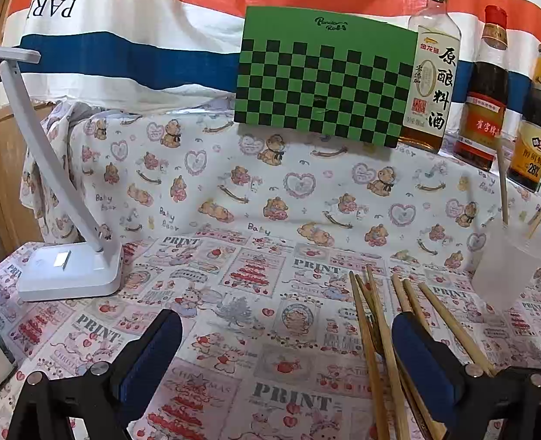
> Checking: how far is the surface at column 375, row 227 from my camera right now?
31.3 cm
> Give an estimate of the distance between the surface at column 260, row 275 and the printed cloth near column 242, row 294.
3.5 cm
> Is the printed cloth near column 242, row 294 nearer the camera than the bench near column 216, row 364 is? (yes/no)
no
